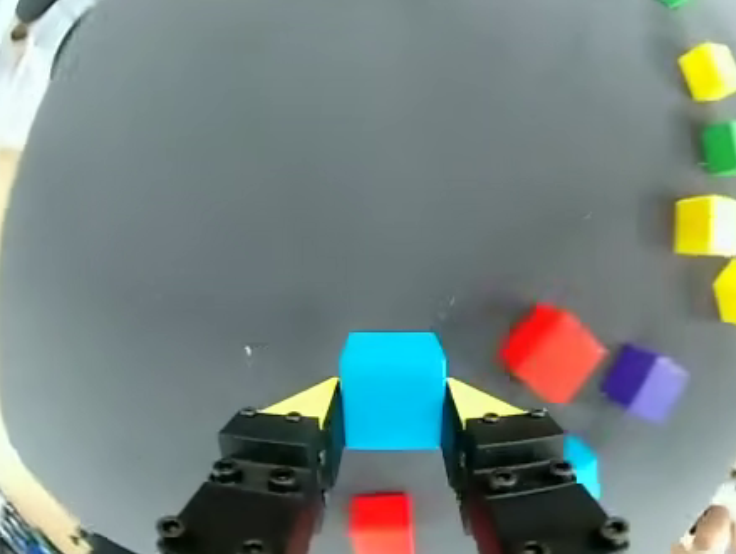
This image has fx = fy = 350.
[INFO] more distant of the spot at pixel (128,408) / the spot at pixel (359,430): The spot at pixel (128,408)
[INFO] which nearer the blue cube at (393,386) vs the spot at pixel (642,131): The blue cube at (393,386)
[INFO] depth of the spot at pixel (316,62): 5.8 inches
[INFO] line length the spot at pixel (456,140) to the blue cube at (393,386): 4.3 inches
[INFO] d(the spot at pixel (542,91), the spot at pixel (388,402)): 6.1 inches
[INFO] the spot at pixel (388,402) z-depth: 4.0 inches
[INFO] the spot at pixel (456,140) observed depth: 5.8 inches
